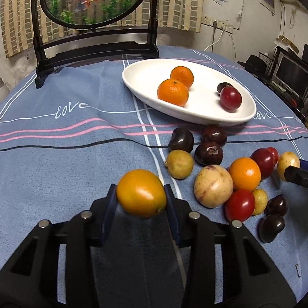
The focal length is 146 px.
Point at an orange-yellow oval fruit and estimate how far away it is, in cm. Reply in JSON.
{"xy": [141, 193], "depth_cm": 9.9}
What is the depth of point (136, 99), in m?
0.22
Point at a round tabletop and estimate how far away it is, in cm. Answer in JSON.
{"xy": [49, 151], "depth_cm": 15.5}
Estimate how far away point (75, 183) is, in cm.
13.3
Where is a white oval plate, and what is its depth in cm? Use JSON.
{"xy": [147, 78], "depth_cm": 26.8}
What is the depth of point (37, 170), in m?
0.14
